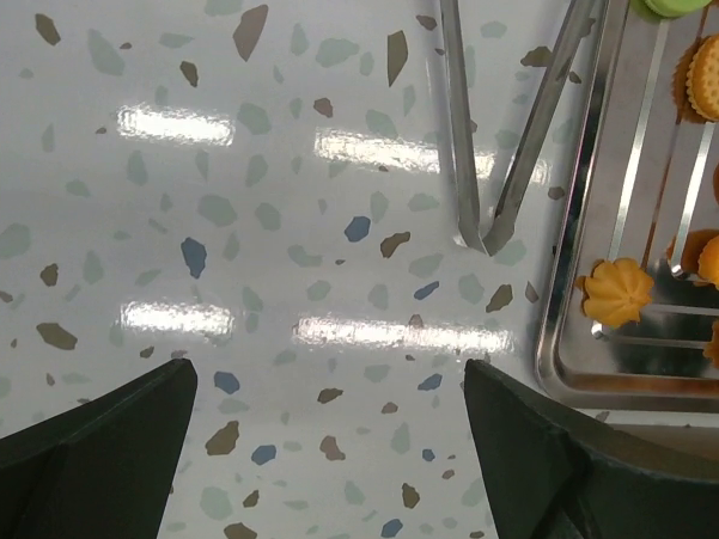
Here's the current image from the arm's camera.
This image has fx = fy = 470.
Does the tray near (647, 158) lie left or right of the jaws?
=> right
how far in front of the tool tip is the tray near (647, 158), along the approach
In meters, please. A rough figure will do.
=> 0.16
